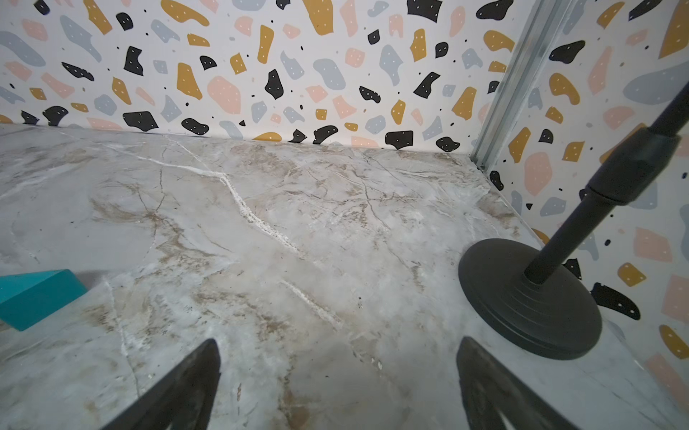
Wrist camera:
Looking through the camera, the point at <229, 77> is about forty-two centimetres away.
The range offset of the point at <426, 238> beyond the point at <178, 352> is eleven centimetres.
In the depth comparison of the point at <225, 197> and the point at <311, 359>, the closer one is the point at <311, 359>.
Seen from the camera, the point at <579, 49> lies at a depth of thirty-two centimetres.
